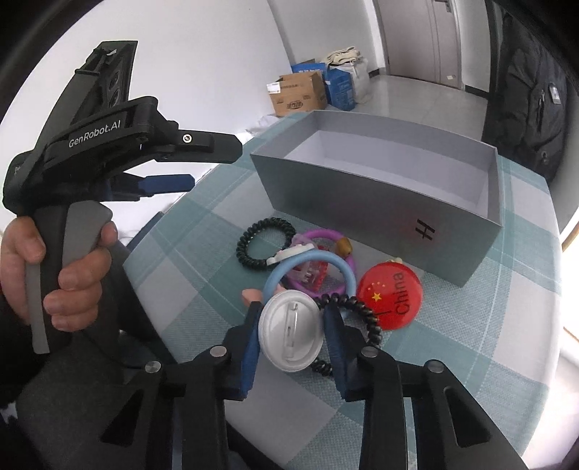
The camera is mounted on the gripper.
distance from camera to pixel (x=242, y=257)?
17.7 centimetres.

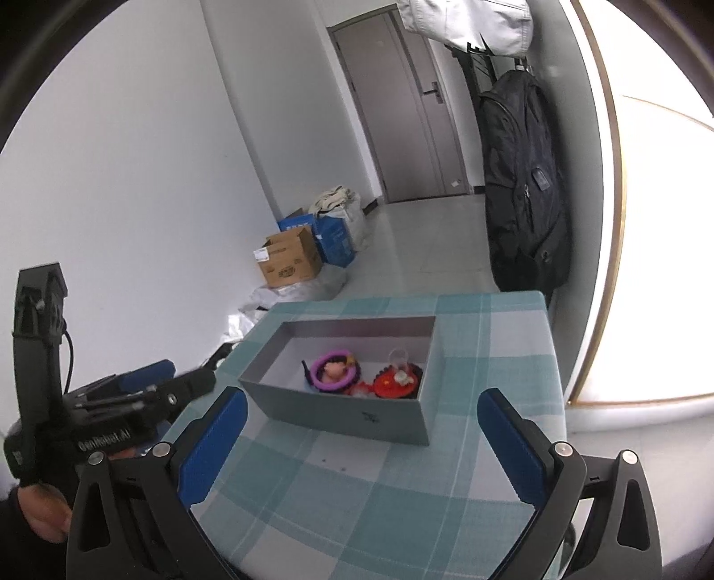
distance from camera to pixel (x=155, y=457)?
5.3 centimetres.

